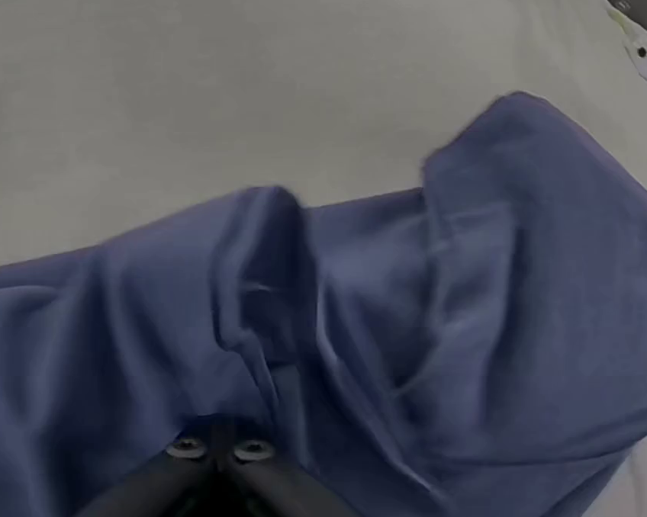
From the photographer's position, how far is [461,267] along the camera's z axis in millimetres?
146

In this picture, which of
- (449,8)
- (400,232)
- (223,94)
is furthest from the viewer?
(449,8)

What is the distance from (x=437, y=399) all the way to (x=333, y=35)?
25.2 centimetres

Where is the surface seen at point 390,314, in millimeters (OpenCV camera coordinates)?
(22, 18, 143)

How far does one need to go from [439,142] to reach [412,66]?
7.8 centimetres

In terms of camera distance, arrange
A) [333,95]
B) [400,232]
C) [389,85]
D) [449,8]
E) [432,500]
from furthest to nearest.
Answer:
[449,8] → [389,85] → [333,95] → [400,232] → [432,500]

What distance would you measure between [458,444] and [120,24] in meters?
0.290

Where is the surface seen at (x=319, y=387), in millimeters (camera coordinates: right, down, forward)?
(0, 40, 131)

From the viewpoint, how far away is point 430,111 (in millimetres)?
254

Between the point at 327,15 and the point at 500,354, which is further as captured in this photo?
the point at 327,15

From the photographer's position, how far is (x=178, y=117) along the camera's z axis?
19.5 cm

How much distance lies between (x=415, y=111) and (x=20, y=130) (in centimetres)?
21.9

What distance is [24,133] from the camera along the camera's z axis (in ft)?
0.540

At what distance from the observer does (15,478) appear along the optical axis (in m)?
0.092

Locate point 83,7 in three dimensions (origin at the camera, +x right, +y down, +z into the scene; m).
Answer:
(-0.160, -0.178, 0.235)

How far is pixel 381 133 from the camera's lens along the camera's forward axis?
22.9 centimetres

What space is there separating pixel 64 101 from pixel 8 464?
0.570ft

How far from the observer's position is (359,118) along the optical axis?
0.758 feet

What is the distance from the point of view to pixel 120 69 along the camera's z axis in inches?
8.07

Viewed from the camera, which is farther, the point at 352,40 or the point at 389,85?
the point at 352,40

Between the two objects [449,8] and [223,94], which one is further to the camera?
[449,8]

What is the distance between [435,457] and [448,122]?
0.643ft

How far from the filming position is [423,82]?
272mm
